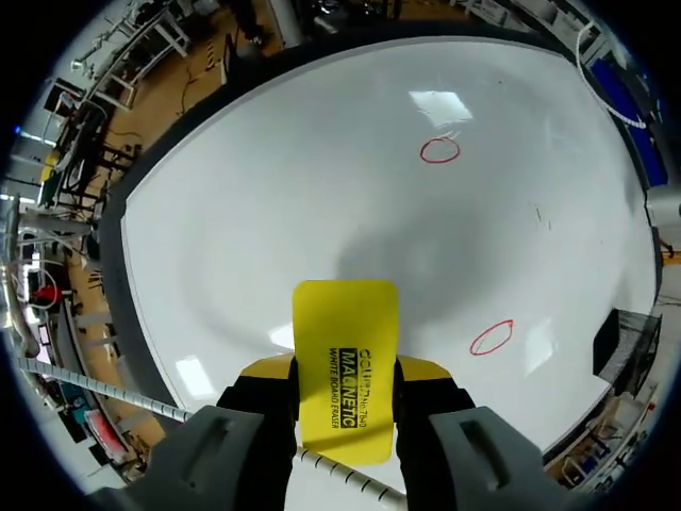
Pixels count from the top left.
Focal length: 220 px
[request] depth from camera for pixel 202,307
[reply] Maybe 17.6 cm.
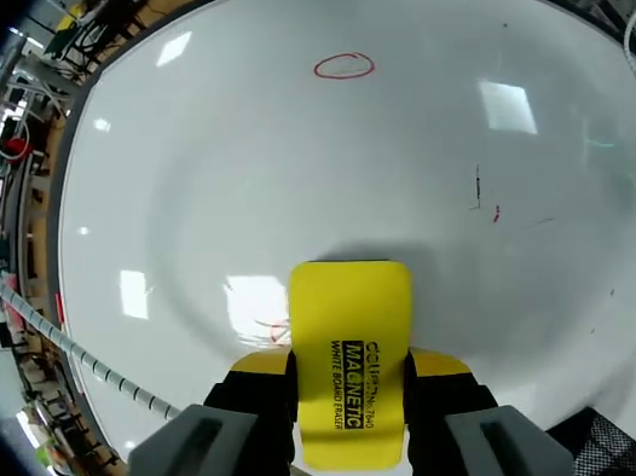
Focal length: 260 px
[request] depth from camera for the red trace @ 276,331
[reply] Maybe 13.1 cm.
